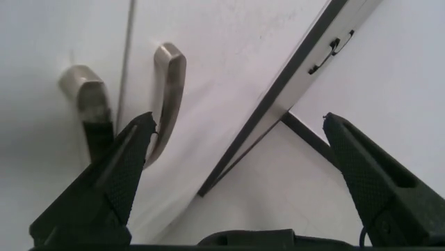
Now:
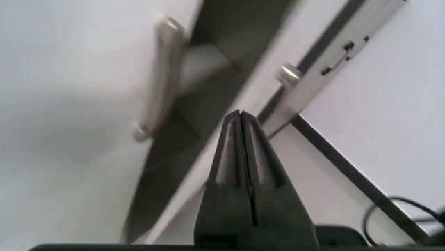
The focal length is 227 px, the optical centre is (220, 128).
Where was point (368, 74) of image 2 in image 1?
[355, 68]
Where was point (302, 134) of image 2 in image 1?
[293, 130]
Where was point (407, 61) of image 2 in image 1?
[394, 53]
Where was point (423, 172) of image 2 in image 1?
[414, 162]
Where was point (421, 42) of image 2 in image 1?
[406, 33]
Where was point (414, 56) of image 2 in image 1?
[400, 47]
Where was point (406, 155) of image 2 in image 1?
[397, 146]
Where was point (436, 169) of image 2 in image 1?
[426, 159]
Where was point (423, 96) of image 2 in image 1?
[411, 87]
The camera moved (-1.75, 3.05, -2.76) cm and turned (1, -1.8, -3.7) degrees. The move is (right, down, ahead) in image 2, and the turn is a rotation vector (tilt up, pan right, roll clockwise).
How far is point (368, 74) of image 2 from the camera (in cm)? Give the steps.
In image 1: (355, 68)
Lens distortion: small
Corrected for the turn = (355, 68) rotated by (-1, 1.8, 3.7) degrees = (368, 80)
Disparity in y = 80 − 74 = 6 px, too small to triangulate
Depth ≈ 96.2 cm
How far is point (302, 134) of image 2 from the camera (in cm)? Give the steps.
In image 1: (293, 130)
Lens distortion: small
Corrected for the turn = (293, 130) rotated by (-1, 1.8, 3.7) degrees = (301, 139)
Disparity in y = 139 − 134 = 5 px, too small to triangulate
Depth ≈ 124.4 cm
